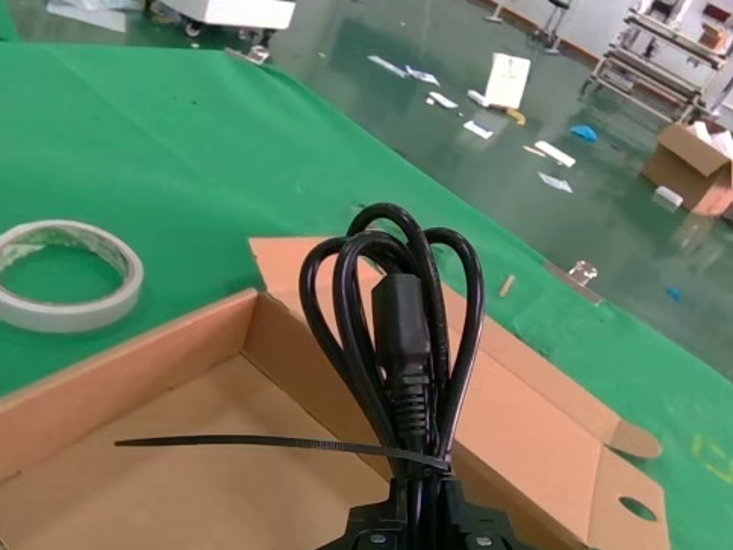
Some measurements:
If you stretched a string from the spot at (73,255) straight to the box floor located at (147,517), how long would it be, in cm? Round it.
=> approx. 20 centimeters
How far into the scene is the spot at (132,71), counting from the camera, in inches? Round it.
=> approx. 26 inches
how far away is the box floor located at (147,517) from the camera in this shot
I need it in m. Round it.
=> approx. 0.28 meters
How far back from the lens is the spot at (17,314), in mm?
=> approx. 340 millimeters
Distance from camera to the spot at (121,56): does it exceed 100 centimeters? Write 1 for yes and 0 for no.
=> 0
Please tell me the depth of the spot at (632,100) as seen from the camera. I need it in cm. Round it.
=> approx. 593 centimeters
